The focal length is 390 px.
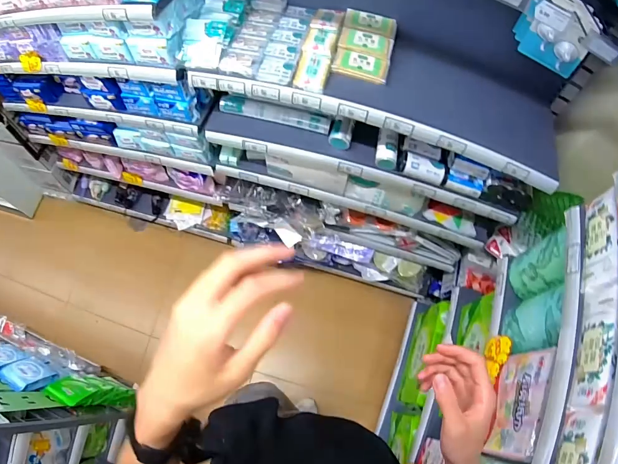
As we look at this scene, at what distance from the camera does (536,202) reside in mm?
1133

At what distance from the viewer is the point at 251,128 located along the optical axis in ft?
3.303

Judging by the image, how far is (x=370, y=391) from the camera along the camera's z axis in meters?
1.524

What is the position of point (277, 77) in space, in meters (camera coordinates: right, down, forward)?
(-0.059, -0.330, 0.774)

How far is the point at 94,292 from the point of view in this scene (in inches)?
73.14

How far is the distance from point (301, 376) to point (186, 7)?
4.604 ft

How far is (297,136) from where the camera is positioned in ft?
3.229

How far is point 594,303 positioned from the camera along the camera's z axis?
539mm

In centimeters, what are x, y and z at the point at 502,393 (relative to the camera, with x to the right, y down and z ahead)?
(46.4, 35.7, 76.4)

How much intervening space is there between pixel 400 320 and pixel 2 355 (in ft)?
4.916

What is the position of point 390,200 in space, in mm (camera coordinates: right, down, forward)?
(240, -95, 1115)

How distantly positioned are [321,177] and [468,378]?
0.816 m

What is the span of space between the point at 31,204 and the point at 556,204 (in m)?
2.483

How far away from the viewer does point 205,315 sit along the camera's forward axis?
267 millimetres

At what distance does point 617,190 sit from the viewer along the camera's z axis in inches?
21.11

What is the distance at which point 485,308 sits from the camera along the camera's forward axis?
1090 mm
